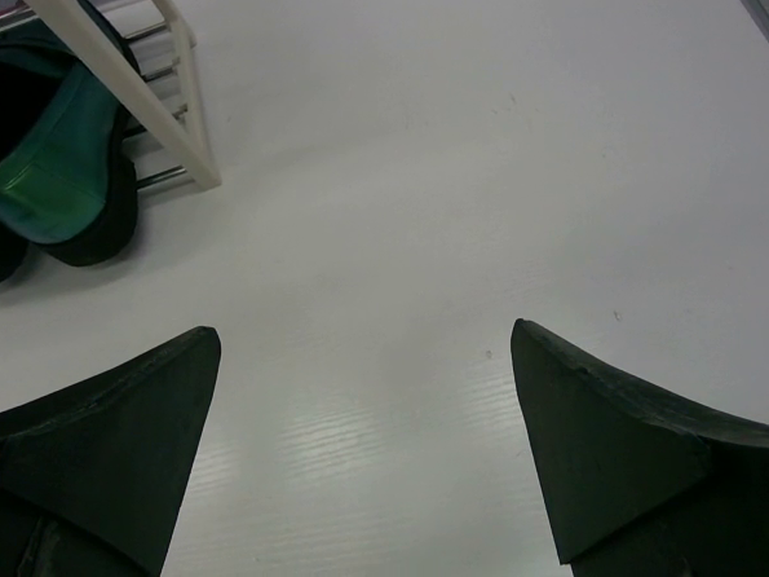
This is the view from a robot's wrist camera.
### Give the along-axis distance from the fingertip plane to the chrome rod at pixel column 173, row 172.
25.2 cm or so.

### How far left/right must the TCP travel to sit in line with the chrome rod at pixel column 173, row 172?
Best guess: 16.5 cm to the left.

